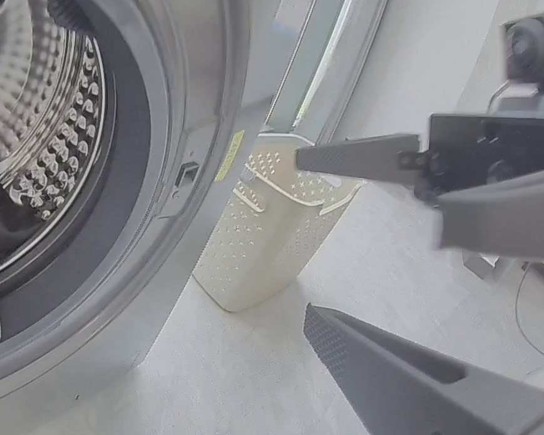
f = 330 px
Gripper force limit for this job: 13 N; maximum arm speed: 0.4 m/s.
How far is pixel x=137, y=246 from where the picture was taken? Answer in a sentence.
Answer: Pixel x=137, y=246 appears at a camera distance of 27.6cm.
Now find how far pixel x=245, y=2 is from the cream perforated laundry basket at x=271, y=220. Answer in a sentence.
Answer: In the real scene, the cream perforated laundry basket at x=271, y=220 and pixel x=245, y=2 are separated by 47.7cm, point to point.
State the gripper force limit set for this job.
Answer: The gripper force limit is 13 N.
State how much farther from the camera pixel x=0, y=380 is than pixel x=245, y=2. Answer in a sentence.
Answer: Subtracting the depth of pixel x=245, y=2 from that of pixel x=0, y=380 gives 3.9cm.
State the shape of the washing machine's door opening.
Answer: The washing machine's door opening is round.
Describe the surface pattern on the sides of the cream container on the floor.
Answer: Its sides are covered with many small holes.
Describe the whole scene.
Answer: A front-loading machine with a shiny metal drum stands open on the left, with a cream basket on the pale floor beside it. Dark gripper fingers reach in from the right side of the view.
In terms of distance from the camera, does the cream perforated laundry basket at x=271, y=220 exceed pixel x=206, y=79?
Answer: yes
